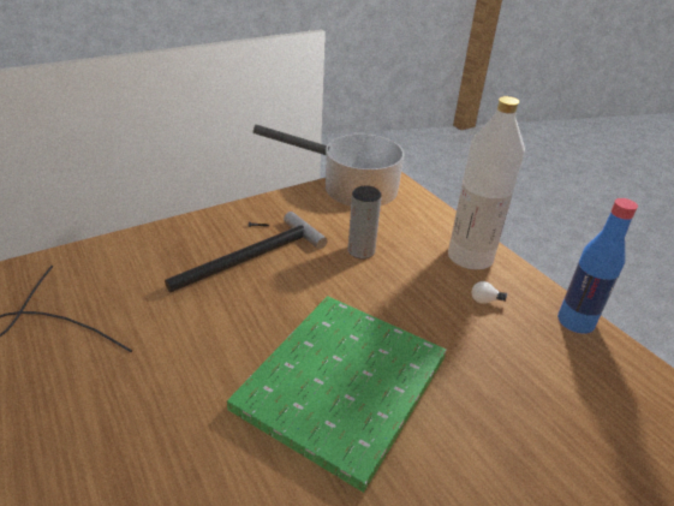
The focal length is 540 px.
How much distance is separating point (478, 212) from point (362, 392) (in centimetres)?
38.9

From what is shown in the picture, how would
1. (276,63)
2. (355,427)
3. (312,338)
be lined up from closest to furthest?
(355,427) → (312,338) → (276,63)

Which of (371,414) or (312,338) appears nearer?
(371,414)

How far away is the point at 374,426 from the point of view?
711 mm

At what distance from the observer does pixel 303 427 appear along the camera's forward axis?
70.3cm

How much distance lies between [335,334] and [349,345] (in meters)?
0.029

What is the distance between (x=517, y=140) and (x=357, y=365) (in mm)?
443

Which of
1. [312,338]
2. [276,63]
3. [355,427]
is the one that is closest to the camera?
[355,427]

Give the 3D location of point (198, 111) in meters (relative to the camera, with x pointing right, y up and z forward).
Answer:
(-0.356, 0.365, 1.378)

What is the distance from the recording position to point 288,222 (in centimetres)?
108.3

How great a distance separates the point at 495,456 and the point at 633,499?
16.4 cm

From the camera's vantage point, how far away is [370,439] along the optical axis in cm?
69.5

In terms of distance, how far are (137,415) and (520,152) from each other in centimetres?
70.3

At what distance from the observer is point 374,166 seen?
1282 mm

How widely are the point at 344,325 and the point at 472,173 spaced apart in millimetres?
337

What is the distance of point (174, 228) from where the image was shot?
3.518 ft

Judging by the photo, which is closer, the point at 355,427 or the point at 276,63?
the point at 355,427

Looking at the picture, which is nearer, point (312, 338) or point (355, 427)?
point (355, 427)

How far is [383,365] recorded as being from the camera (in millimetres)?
792

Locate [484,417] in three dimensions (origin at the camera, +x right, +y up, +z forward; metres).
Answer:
(0.203, -0.226, 0.756)

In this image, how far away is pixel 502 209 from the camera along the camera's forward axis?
944 mm

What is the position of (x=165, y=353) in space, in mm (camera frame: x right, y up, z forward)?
(-259, -152, 815)

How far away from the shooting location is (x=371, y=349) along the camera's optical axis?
2.679 ft
